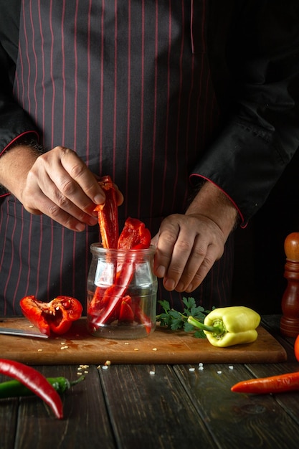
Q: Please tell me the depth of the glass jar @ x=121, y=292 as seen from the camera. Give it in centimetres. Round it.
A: 136 centimetres
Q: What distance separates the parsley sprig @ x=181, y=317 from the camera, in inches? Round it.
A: 56 inches
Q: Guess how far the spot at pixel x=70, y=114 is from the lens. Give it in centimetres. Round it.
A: 156 centimetres
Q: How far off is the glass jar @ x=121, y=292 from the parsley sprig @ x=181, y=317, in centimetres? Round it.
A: 11 centimetres
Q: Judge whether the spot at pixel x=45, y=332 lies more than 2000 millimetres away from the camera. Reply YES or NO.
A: NO
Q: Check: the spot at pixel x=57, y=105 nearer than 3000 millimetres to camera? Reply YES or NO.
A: YES
